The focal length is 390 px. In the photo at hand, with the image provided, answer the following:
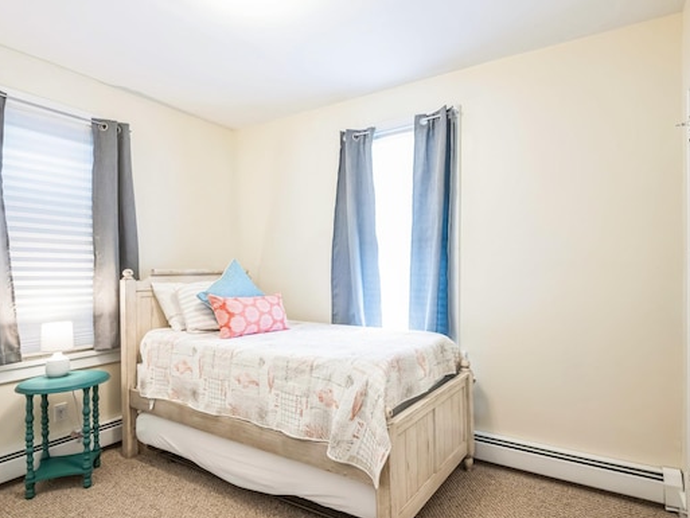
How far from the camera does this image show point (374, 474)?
1.53 metres

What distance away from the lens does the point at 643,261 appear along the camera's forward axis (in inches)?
76.3

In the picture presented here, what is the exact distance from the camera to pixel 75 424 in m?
2.64

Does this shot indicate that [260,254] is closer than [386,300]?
No

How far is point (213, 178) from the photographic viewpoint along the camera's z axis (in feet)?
11.6

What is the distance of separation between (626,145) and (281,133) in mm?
2541

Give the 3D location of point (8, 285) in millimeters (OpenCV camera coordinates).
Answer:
(-1864, 152, 2322)

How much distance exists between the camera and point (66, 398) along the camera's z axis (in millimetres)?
2599

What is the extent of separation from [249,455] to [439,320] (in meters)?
1.34

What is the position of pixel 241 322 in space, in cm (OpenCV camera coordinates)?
(-64, 40, 251)

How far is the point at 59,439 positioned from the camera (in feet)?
8.38

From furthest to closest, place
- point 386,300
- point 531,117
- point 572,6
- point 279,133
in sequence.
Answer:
point 279,133 > point 386,300 > point 531,117 > point 572,6

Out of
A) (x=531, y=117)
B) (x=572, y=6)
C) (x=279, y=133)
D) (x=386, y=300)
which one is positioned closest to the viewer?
(x=572, y=6)

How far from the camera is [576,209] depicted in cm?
213

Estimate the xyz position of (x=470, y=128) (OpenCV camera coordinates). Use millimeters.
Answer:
(815, -843, 2491)

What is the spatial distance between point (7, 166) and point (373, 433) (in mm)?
2541

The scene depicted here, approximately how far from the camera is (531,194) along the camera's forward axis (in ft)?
7.42

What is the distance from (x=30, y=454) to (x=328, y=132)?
8.98ft

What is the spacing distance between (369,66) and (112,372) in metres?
2.70

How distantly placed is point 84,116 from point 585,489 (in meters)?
3.79

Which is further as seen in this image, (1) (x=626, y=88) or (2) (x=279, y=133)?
(2) (x=279, y=133)

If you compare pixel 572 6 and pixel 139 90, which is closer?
pixel 572 6

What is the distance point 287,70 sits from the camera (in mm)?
2621
